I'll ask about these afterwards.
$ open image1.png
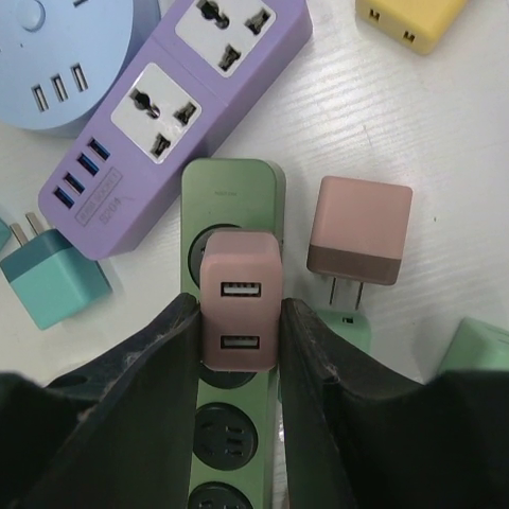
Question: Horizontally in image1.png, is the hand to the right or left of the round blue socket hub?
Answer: right

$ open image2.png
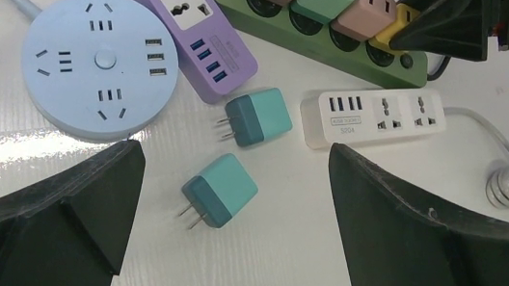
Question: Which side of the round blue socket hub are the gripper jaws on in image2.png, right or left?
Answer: right

